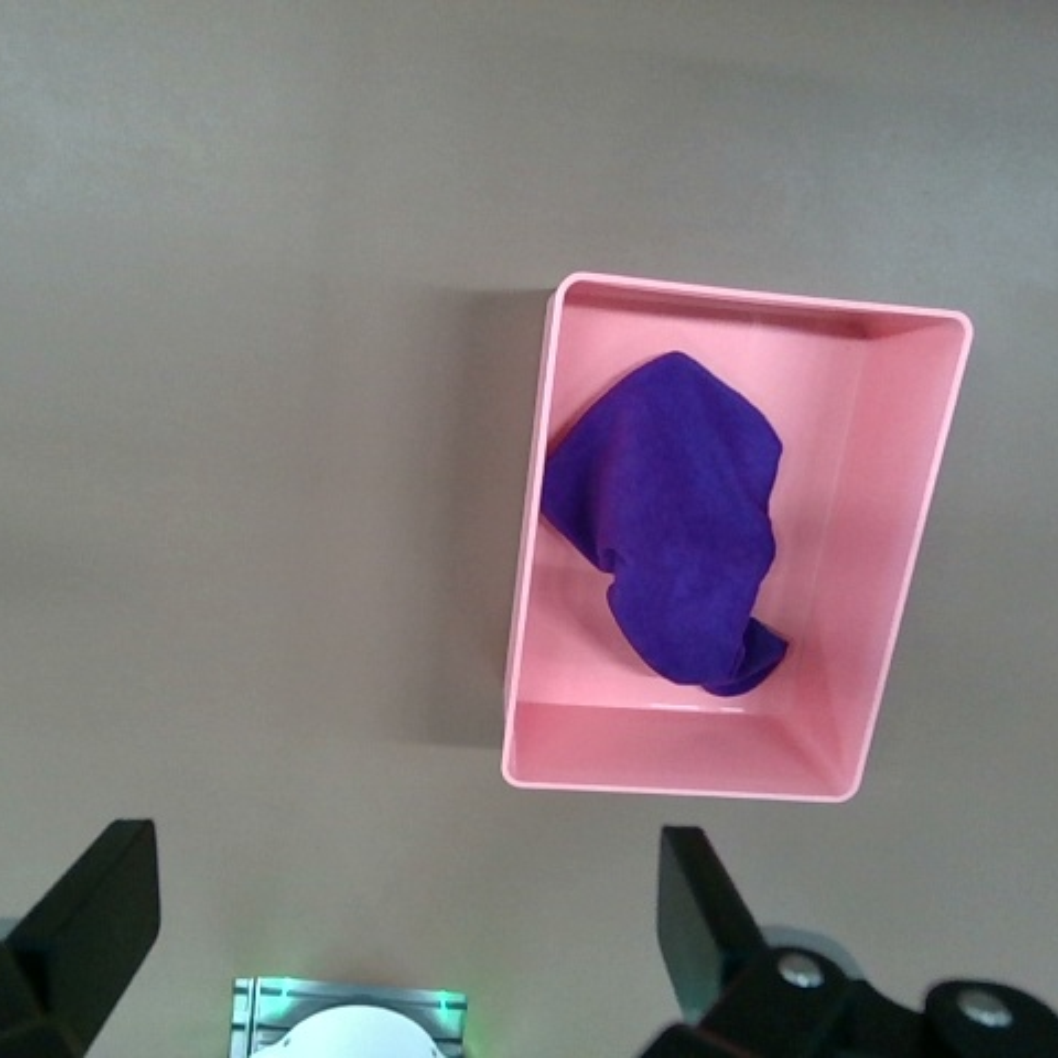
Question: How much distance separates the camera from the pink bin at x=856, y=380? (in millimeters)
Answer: Looking through the camera, the pink bin at x=856, y=380 is about 586 mm away.

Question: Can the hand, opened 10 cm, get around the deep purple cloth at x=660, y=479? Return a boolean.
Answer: False

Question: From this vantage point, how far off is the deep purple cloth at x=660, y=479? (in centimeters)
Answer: From where the picture was taken, the deep purple cloth at x=660, y=479 is about 56.9 cm away.

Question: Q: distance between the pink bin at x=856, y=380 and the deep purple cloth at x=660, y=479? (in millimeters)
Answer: The estimated distance from the deep purple cloth at x=660, y=479 to the pink bin at x=856, y=380 is 157 mm.

